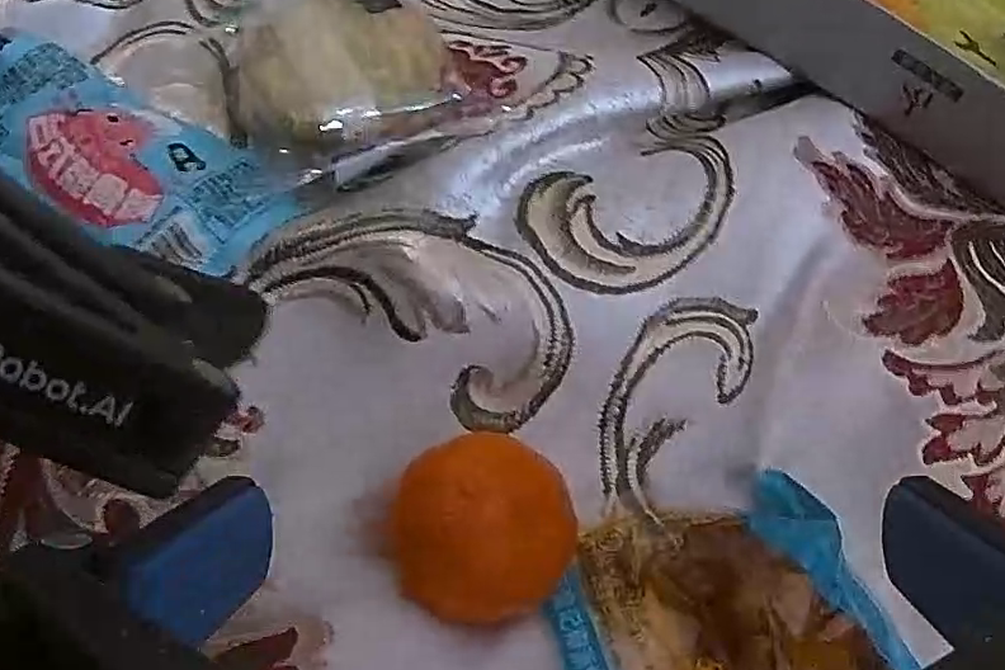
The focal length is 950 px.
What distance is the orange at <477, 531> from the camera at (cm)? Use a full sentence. The estimated depth of the orange at <477, 531> from the camera is 16.8 cm.
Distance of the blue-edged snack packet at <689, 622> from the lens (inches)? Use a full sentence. Relative to the camera, the blue-edged snack packet at <689, 622> sits at a depth of 7.1 in.
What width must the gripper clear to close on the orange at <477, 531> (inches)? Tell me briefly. Edge to edge, the orange at <477, 531> spans 1.4 in.
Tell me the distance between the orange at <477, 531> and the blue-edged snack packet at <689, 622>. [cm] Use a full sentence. The segment joining the orange at <477, 531> and the blue-edged snack packet at <689, 622> has a length of 4.9 cm.
